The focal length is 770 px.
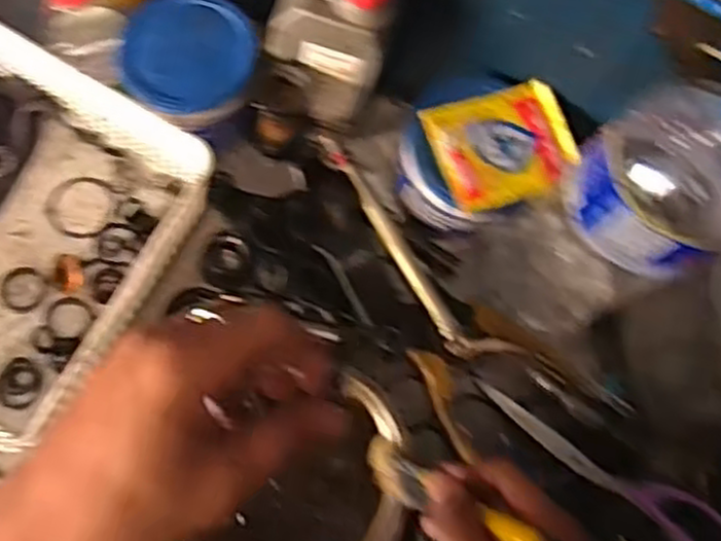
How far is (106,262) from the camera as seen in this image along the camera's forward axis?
0.585m

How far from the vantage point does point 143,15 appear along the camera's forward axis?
0.545 metres

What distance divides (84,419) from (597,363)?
444 mm

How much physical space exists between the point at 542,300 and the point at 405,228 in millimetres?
116

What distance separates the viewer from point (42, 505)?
287 millimetres

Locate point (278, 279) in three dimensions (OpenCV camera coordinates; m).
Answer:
(-0.064, 0.006, 0.584)

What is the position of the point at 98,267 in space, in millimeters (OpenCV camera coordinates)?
(-205, -2, 583)

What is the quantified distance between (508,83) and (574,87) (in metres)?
0.053

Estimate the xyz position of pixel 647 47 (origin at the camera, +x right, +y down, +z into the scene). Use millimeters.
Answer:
(178, -141, 495)

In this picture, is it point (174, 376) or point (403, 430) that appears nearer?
point (174, 376)

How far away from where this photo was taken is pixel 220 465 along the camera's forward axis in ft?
0.979

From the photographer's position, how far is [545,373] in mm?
610

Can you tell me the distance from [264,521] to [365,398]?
0.374ft

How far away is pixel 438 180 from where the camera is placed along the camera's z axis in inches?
22.23

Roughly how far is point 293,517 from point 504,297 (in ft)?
0.748

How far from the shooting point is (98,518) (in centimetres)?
28.5

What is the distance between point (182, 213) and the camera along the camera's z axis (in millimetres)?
551

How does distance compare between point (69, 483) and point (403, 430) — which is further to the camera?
point (403, 430)

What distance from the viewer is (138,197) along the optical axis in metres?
0.603

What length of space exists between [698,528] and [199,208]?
16.51 inches
